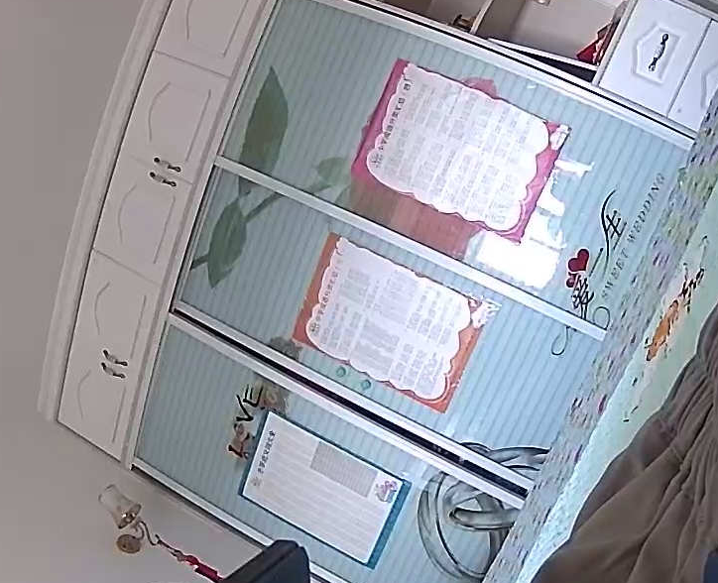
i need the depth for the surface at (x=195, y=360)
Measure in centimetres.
293.9 cm
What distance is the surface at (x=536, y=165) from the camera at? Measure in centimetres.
234.5 cm
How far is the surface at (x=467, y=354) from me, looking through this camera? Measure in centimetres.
255.0 cm
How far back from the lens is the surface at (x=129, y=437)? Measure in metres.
3.082 m
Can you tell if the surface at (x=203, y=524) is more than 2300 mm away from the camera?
yes
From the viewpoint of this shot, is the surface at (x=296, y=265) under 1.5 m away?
no
